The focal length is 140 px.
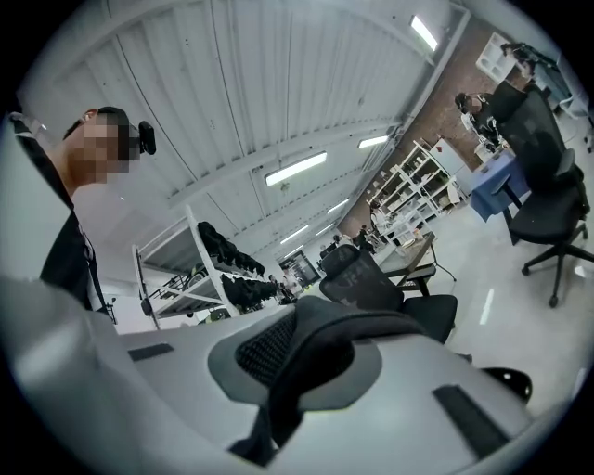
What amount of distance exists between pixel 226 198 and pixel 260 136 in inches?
47.65

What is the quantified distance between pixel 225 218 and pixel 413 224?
3778 mm

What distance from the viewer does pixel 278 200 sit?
11.221ft

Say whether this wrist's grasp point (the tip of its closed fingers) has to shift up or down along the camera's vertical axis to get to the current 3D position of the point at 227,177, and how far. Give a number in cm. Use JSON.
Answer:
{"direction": "up", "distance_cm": 88.6}

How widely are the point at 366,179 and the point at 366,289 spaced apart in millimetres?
5266

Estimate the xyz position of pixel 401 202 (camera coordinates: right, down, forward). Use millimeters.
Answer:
(3418, -1195, 4067)

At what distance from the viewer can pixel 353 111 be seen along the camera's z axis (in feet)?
6.847

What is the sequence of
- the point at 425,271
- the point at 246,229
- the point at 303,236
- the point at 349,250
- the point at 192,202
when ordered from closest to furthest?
the point at 425,271, the point at 349,250, the point at 192,202, the point at 246,229, the point at 303,236

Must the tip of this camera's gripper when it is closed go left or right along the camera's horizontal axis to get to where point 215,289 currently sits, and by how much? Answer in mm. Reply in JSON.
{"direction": "left", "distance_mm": 670}

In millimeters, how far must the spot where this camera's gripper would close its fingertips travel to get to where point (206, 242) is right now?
974

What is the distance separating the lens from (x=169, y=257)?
954 millimetres

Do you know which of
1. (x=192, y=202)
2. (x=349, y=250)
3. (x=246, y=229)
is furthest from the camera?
(x=246, y=229)

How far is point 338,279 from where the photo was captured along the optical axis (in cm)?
107.4

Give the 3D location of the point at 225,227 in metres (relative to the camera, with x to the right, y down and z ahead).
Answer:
(-1.695, -0.234, 2.952)

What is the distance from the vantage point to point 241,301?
2.448 feet

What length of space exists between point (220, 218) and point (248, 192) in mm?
785

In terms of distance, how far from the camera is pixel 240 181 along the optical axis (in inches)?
85.75

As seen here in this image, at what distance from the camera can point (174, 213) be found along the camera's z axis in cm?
163.1

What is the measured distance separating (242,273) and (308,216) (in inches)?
140.63

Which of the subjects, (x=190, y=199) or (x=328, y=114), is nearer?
(x=190, y=199)

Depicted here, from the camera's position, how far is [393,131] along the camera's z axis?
117.46 inches

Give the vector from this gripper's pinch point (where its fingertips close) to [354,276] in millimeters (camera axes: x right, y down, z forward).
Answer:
(445, 263, 970)

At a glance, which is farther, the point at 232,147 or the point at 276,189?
the point at 276,189

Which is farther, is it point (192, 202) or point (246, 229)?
point (246, 229)

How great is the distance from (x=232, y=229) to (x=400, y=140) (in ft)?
18.030

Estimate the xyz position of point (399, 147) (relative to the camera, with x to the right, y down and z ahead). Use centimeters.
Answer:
(310.8, -282.0, 339.4)

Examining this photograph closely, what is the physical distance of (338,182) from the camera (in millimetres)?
4253
